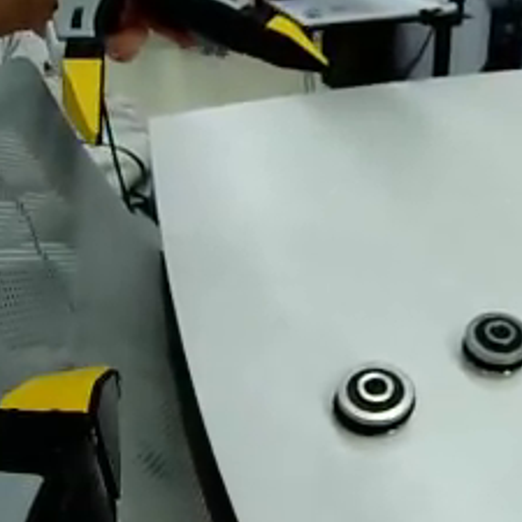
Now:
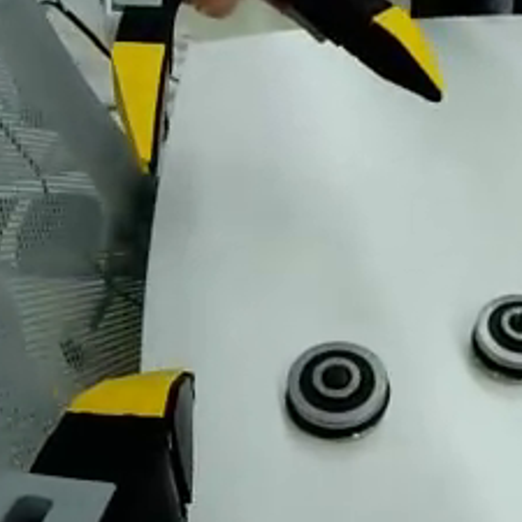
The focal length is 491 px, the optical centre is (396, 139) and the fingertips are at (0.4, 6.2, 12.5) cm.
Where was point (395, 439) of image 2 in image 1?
[421, 428]
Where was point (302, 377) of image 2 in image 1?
[348, 388]
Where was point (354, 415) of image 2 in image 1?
[391, 414]
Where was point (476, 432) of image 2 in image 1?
[480, 415]
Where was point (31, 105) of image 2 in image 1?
[56, 184]
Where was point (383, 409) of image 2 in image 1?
[412, 408]
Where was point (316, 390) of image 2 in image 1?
[361, 397]
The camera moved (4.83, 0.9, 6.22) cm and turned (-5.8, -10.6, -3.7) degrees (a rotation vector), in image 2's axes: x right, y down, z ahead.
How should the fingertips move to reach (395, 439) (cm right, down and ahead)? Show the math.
Same point in image 1: (421, 428)
Lens distortion: noticeable, but triangulation still works here
With the camera's turn undone = (421, 428) rotated by (5.8, 10.6, 3.7) degrees = (493, 374)
Shift in x = 493 - 395 = 98 px
Pixels from centre = 493 - 396 = 97 px
Depth = (focal length * move right - pixels from centre * move ahead) / shift = (491 * 4.83 - 97 * 6.22) / 98 = (2371.53 - 603.34) / 98 = 1768.19 / 98 = 18.0 cm
Right of the camera ~ 0.0 cm
Down from the camera ~ 12.7 cm
From the fingertips = (right, down, depth) - fingertips = (0.0, 12.7, 18.0) - (0.4, 6.2, 12.5) = (-0.4, 6.5, 5.5) cm
Between the fingers? no
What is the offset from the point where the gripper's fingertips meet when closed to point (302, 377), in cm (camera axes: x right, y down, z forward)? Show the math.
Same point in image 1: (348, 388)
Lens distortion: noticeable, but triangulation still works here
With the camera's turn undone = (348, 388) rotated by (5.8, 10.6, 3.7) degrees = (426, 327)
Shift in x = 426 - 302 = 124 px
Pixels from centre = 426 - 396 = 30 px
Depth = (focal length * move right - pixels from centre * move ahead) / shift = (491 * 4.83 - 30 * 6.22) / 124 = (2371.53 - 186.6) / 124 = 2184.93 / 124 = 17.6 cm
Right of the camera ~ -3.7 cm
Down from the camera ~ 9.4 cm
From the fingertips = (right, down, depth) - fingertips = (-3.7, 9.4, 17.6) - (0.4, 6.2, 12.5) = (-4.1, 3.2, 5.1) cm
Between the fingers? no
